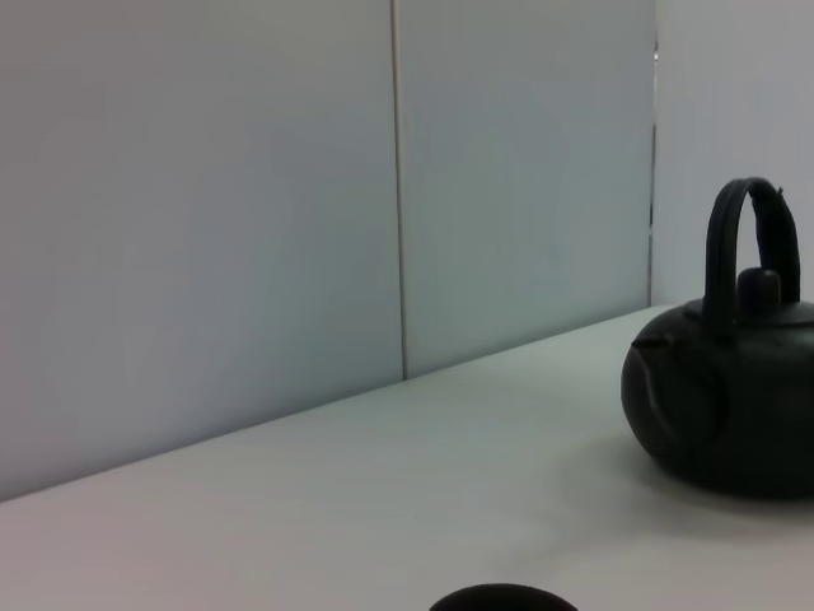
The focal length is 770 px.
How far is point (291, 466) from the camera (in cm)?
44.9
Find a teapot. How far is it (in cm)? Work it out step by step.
Location: (723, 407)
Edge pixels: (717, 195), (717, 491)
Apparent span = 491 - 195 = 296 px
Real span: about 14.6 cm
Depth = focal length * real span / apparent span = 770 * 14.6 / 296 = 38.0 cm
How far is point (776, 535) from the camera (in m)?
0.344
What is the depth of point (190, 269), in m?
0.479
